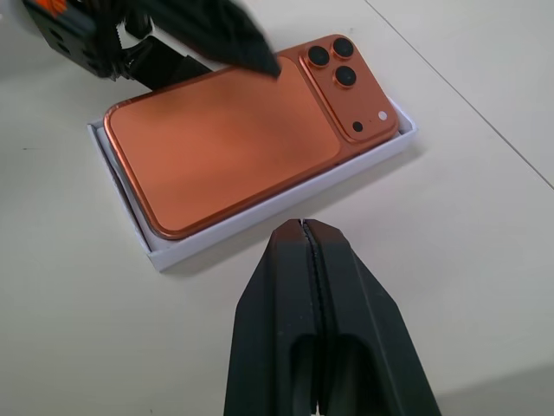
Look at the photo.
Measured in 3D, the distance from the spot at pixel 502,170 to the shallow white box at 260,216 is 173 mm.
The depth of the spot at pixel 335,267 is 70 mm.
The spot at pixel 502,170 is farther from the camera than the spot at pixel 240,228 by 47 mm.
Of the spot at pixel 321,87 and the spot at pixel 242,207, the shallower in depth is the spot at pixel 242,207.
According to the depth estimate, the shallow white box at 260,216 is 185 mm from the camera.
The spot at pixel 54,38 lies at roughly 149 mm from the camera.
